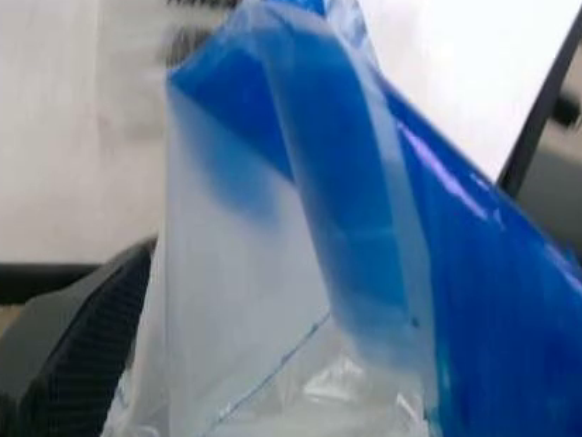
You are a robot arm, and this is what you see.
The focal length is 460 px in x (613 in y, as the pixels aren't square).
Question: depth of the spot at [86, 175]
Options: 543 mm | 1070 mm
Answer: 543 mm

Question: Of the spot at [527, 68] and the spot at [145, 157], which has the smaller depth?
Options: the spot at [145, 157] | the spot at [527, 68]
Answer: the spot at [145, 157]

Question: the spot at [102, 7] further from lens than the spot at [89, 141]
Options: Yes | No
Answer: No

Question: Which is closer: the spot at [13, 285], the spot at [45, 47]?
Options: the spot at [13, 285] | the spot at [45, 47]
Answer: the spot at [45, 47]

